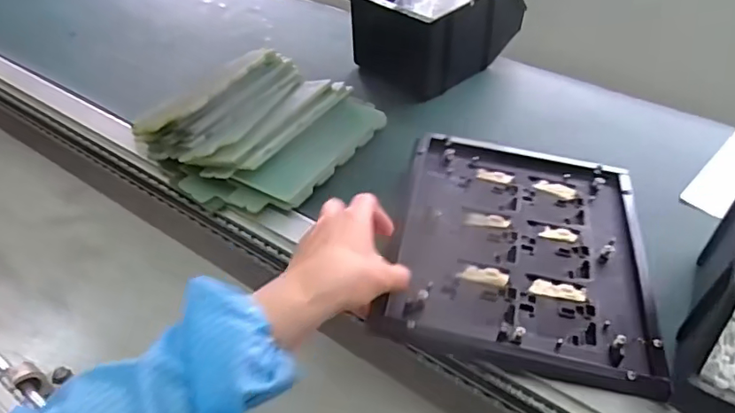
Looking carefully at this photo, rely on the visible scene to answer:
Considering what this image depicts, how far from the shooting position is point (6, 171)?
2.609 feet

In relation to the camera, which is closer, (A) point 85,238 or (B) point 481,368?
(B) point 481,368

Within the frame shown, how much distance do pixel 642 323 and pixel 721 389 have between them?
102mm

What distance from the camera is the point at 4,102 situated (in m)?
0.807

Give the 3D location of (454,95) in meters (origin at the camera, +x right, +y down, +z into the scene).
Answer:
(0.118, -0.151, 0.733)

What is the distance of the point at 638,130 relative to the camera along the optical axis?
2.206 feet

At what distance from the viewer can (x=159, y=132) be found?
23.97 inches

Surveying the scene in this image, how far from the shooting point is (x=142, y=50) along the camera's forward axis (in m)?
0.902

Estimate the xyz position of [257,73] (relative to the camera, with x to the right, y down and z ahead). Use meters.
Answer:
(-0.140, -0.169, 0.686)

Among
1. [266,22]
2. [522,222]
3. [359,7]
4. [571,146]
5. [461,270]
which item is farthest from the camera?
[266,22]

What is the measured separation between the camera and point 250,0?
3.305ft

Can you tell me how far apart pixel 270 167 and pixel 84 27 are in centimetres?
59.4

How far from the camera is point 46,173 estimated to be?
808mm

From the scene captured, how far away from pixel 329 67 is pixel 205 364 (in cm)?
60.0

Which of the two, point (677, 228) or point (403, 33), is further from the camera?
point (403, 33)

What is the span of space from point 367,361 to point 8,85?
683 millimetres

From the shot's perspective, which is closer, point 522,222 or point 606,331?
point 606,331

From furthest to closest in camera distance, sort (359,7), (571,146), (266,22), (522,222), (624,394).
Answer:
(266,22), (359,7), (571,146), (522,222), (624,394)

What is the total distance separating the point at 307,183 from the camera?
579 millimetres

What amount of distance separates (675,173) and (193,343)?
551 mm

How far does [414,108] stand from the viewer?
71.4 cm

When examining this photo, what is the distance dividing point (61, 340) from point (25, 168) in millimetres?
331

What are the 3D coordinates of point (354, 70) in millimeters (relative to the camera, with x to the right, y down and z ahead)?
(-19, -204, 810)
